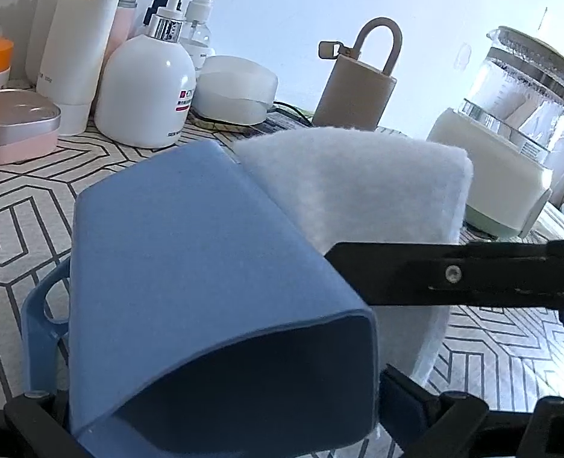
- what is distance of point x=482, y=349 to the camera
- 27.9 centimetres.
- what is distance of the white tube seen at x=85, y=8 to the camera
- 26.9 centimetres.
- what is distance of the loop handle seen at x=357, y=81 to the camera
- 49.0 centimetres.
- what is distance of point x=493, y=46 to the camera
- 46.4 centimetres.
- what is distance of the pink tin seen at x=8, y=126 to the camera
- 23.8 centimetres.
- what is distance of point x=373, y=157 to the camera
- 14.1 centimetres.
